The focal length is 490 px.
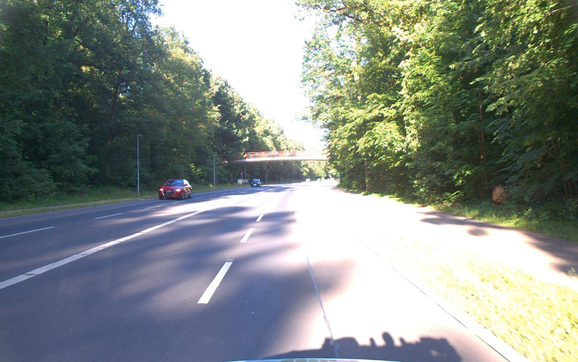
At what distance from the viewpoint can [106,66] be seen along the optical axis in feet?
136

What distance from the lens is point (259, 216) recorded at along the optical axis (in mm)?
20142

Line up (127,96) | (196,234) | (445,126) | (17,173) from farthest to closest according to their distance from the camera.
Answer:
1. (127,96)
2. (17,173)
3. (445,126)
4. (196,234)

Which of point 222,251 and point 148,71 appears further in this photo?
point 148,71

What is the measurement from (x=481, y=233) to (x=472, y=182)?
857 cm

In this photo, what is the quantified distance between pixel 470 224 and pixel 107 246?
1140cm

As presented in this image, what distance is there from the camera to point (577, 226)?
13.7 meters

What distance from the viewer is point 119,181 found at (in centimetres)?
4496

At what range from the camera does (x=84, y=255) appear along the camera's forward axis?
9.43m

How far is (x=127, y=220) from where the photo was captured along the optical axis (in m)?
17.0

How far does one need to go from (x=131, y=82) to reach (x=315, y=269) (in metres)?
37.9

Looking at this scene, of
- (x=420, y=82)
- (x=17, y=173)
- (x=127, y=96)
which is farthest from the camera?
(x=127, y=96)

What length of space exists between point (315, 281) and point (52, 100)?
3406 centimetres

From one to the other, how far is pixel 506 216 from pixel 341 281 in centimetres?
1140

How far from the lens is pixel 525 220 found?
50.3 feet

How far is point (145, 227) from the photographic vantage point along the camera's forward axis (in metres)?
14.8

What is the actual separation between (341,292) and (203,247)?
5.00 meters

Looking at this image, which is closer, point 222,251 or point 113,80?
point 222,251

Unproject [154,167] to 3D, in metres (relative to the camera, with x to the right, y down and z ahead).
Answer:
(-16.79, -1.16, 58.85)

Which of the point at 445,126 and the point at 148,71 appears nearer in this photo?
the point at 445,126

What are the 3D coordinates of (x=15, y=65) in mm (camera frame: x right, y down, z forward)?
(-12454, -4812, 21747)

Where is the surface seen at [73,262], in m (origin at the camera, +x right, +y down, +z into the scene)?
(-3.95, 1.44, 8.74)

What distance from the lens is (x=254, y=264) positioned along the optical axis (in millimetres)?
9012
